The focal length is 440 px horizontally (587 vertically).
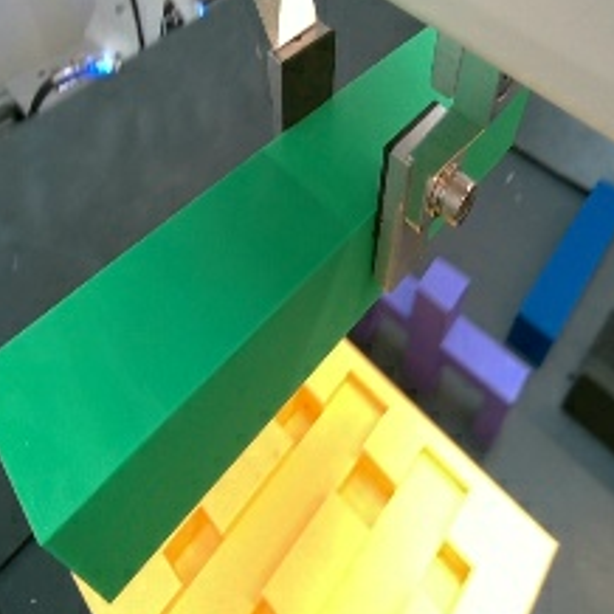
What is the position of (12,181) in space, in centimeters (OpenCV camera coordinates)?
(-23.0, -7.4, 34.8)

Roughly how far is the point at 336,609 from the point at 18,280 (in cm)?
30.3

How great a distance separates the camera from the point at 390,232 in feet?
0.38

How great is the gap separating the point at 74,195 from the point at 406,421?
305mm

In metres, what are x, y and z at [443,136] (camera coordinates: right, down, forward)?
(0.033, -0.031, 0.106)

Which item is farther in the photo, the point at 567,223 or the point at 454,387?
the point at 567,223

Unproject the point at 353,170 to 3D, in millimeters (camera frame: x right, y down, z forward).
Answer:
(14, -30, 129)

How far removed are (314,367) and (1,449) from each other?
77 mm

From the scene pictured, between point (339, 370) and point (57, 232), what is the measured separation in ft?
0.81

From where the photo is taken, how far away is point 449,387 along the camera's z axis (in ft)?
1.35

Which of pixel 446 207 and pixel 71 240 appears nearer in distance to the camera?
pixel 446 207

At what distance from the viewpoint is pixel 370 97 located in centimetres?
14.7

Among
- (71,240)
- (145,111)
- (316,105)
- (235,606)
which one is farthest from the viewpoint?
(145,111)

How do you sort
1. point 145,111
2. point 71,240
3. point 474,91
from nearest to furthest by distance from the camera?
point 474,91 → point 71,240 → point 145,111

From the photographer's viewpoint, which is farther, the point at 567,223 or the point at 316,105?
the point at 567,223

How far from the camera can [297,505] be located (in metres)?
0.32

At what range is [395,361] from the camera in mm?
426

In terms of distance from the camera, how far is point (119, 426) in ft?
0.29

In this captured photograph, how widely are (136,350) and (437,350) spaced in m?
0.30

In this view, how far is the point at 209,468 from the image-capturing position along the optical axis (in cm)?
11.2

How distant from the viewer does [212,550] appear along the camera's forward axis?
1.057 ft

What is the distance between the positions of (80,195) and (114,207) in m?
0.03

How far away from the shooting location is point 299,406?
37.0 cm
